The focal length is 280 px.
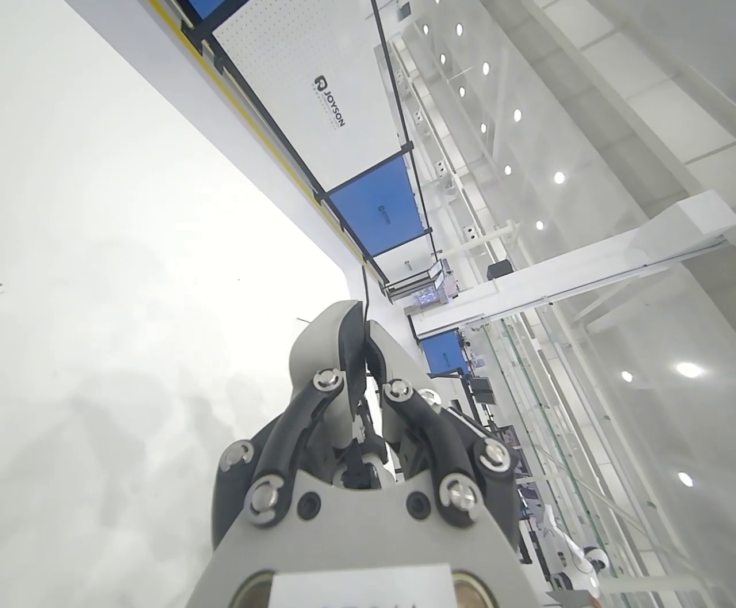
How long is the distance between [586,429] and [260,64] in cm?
655.0

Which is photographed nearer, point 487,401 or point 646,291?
point 487,401

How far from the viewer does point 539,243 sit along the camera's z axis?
4787mm

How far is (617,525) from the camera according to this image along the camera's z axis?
407.7 centimetres

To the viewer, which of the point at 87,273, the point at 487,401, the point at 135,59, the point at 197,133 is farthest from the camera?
the point at 487,401

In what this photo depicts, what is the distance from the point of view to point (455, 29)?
5.066 m

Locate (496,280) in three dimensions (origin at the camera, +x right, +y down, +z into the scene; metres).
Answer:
(1.955, -0.620, 3.838)

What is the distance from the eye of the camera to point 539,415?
481.1cm

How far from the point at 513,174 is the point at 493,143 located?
0.809m

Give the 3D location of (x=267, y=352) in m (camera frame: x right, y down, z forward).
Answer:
(-0.134, 0.041, 0.350)

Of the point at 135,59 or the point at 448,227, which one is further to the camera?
the point at 448,227

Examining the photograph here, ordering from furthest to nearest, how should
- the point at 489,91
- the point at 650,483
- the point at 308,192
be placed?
the point at 489,91 > the point at 650,483 > the point at 308,192

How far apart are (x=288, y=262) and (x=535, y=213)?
5.651 meters

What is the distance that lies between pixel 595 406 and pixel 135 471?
20.232ft

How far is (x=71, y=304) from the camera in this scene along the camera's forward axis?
6.89 inches

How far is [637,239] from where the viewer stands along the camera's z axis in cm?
301.6

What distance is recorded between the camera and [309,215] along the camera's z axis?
226.1 cm

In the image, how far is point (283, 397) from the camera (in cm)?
35.1

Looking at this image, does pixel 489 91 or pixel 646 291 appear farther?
pixel 489 91

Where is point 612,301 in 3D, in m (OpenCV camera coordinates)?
(3.878, -0.337, 4.026)

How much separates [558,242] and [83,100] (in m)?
5.600

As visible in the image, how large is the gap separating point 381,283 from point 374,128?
2.061 meters

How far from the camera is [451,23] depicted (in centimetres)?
506.1
